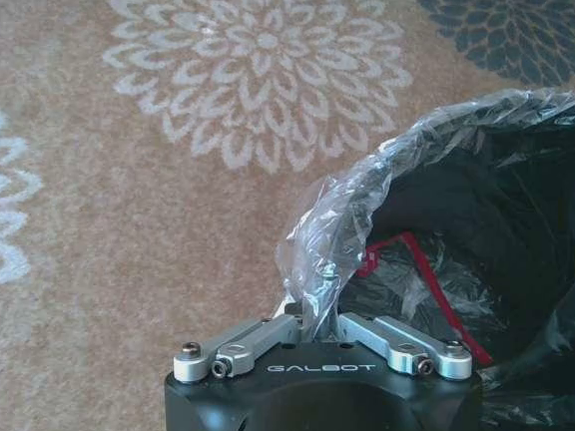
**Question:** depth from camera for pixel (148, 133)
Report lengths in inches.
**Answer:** 20 in

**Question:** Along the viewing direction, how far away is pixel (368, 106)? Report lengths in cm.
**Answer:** 58 cm

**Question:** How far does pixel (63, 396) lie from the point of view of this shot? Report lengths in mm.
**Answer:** 384 mm

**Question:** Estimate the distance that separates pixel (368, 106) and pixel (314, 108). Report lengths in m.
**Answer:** 0.08 m

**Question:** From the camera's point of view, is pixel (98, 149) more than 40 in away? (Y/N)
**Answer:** N

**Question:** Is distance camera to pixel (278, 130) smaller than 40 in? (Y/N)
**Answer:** Y

